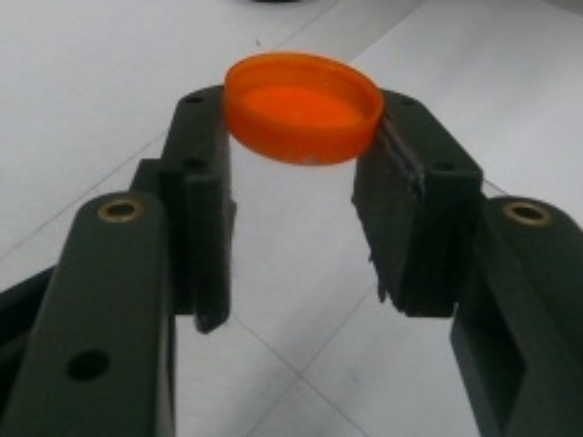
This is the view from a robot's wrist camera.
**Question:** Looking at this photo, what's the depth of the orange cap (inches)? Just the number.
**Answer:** 4.3

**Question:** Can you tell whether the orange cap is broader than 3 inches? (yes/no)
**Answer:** No

